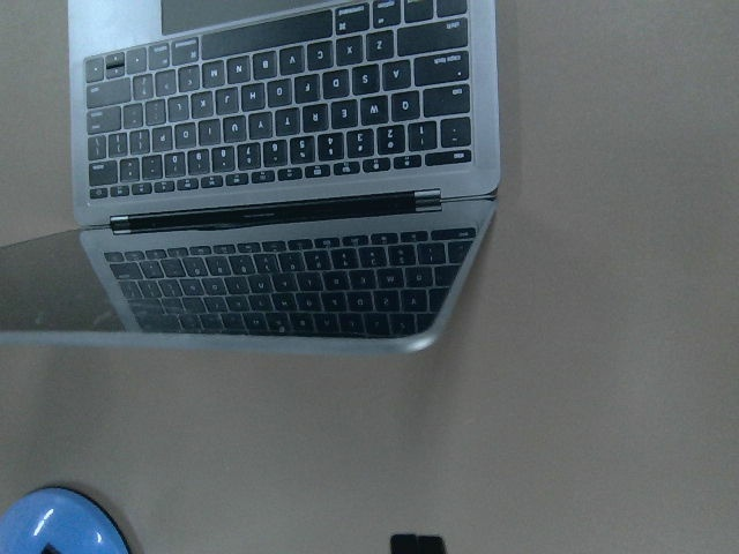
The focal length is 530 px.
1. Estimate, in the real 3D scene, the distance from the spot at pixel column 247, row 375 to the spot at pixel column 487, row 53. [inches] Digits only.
10
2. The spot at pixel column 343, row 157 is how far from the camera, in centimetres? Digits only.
32
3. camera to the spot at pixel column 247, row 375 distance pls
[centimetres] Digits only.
36
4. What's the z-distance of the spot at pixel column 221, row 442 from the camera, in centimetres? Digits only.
37
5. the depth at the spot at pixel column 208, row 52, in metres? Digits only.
0.35
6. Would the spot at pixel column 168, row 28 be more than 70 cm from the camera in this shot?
no
